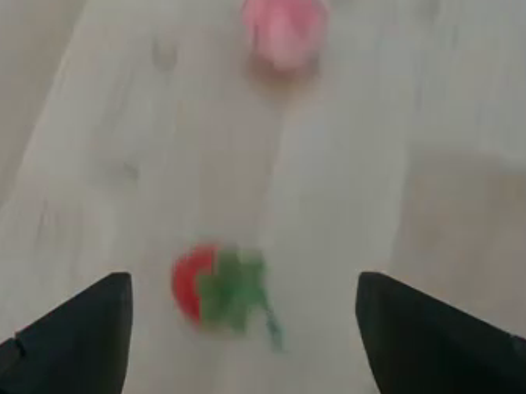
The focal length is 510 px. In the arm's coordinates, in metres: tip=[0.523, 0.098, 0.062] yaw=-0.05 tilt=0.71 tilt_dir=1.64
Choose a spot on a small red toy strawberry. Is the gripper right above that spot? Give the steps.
Small red toy strawberry: pixel (218, 274)
Spot straight below the gripper: (253, 333)
Gap right in the picture ≈ -0.010 m
Gap up in the picture ≈ 0.017 m
Picture right, in the arm's axes = (cos(yaw), sin(yaw)) = (cos(-0.05), sin(-0.05)) = (0.999, -0.050)
Picture up, in the arm's axes = (-sin(yaw), cos(yaw)) = (0.050, 0.999)
Move = gap right · picture right + gap up · picture up = -0.010 · (0.999, -0.050) + 0.017 · (0.050, 0.999) = (-0.009, 0.017) m
New position = tip + move = (0.523, 0.098) + (-0.009, 0.017) = (0.514, 0.115) m
Distance to move = √((-0.009)² + 0.017²) = 0.019 m
Lined up (within 0.02 m)? 0.019 < 0.02, so yes
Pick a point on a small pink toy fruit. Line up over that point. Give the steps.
Small pink toy fruit: pixel (284, 13)
Spot straight below the gripper: (253, 333)
Gap right in the picture ≈ 0.016 m
Gap up in the picture ≈ 0.107 m
Picture right, in the arm's axes = (cos(yaw), sin(yaw)) = (cos(-0.05), sin(-0.05)) = (0.999, -0.050)
Picture up, in the arm's axes = (-sin(yaw), cos(yaw)) = (0.050, 0.999)
Move = gap right · picture right + gap up · picture up = 0.016 · (0.999, -0.050) + 0.107 · (0.050, 0.999) = (0.021, 0.106) m
New position = tip + move = (0.523, 0.098) + (0.021, 0.106) = (0.544, 0.204) m
Distance to move = √(0.021² + 0.106²) = 0.108 m
Lined up before moving (within 0.02 m)? 0.108 ≥ 0.02, so no
